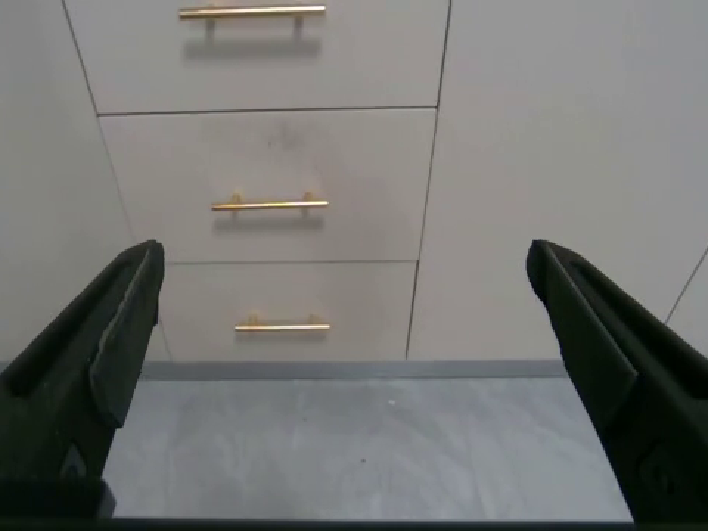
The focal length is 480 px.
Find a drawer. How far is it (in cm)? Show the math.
Pixel: (353, 58)
Endpoints: (81, 56), (441, 56)
Size in pixels = 441 - 81 = 360 px
True size ≈ 40.5 cm
Distance from the camera = focal length × true size / size in pixels = 480 × 40.5 / 360 = 54.0 cm
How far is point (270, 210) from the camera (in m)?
0.67
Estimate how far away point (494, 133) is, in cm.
59.5
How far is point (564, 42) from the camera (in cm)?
52.5
